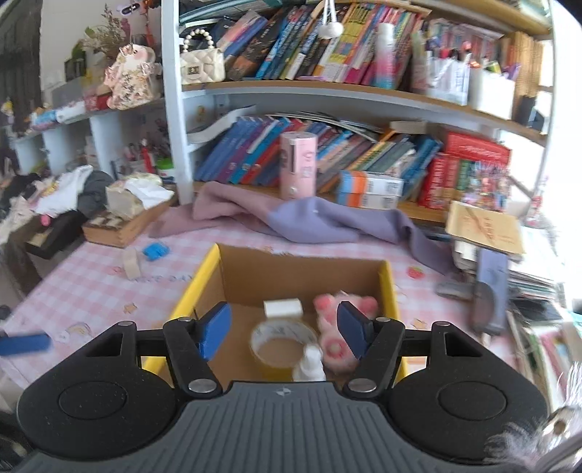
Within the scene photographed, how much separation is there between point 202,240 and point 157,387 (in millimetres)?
568

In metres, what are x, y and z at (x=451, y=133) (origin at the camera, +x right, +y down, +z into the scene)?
(0.440, -0.282, 0.566)

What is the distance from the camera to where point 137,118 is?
0.93 metres

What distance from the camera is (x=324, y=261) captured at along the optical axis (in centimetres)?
36.1

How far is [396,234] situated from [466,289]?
0.666ft

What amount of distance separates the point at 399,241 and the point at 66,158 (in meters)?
1.41

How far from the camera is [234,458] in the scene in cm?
3.6

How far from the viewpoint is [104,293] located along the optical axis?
1.462 feet

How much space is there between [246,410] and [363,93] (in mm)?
610

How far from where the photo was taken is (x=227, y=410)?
0.158ft

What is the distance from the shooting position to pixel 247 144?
2.265ft

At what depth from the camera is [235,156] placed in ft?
2.35

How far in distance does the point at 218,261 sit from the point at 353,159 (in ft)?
1.45

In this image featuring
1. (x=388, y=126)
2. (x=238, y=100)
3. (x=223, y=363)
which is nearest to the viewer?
(x=223, y=363)

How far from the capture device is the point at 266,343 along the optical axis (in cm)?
37.5

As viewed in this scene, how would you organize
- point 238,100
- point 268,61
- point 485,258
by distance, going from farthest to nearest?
1. point 238,100
2. point 268,61
3. point 485,258

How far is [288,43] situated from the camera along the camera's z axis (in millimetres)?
524

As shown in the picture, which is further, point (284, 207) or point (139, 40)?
point (139, 40)

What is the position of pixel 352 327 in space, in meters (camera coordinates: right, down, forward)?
(0.029, 0.035, 0.107)

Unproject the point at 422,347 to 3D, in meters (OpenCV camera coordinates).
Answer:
(0.046, 0.035, 0.076)

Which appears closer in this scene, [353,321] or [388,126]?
[353,321]

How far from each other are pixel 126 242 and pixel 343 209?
0.51 m

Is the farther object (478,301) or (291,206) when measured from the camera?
(291,206)
